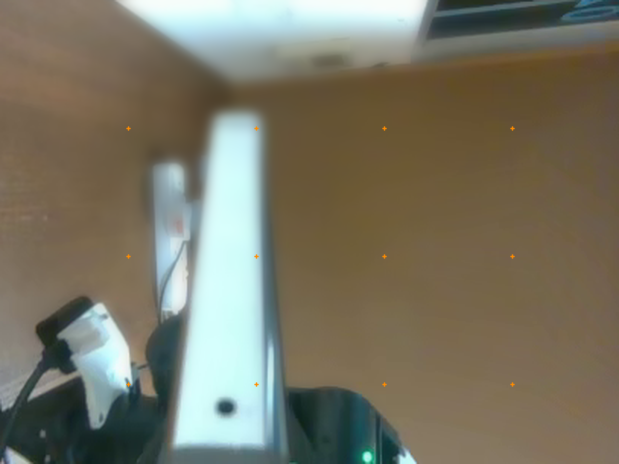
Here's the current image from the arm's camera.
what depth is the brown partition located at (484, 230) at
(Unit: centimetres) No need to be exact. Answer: 98 cm, roughly.
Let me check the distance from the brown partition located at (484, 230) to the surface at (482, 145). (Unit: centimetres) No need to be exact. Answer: 16 cm
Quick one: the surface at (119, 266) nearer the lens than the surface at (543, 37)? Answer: yes
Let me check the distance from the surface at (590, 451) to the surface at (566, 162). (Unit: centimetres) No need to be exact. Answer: I'd say 52 cm.
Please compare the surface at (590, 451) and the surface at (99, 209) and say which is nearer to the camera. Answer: The surface at (99, 209), by the look of it.
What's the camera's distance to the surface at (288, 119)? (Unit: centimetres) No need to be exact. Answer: Depth: 105 cm.
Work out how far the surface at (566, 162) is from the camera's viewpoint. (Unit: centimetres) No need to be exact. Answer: It's about 96 cm away.
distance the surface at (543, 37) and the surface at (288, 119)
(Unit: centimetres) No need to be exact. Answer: Best guess: 49 cm.
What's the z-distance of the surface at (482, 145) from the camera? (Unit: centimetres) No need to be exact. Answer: The surface at (482, 145) sits about 98 cm away.
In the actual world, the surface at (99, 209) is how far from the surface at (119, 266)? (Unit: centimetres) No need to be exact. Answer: Somewhere around 8 cm.
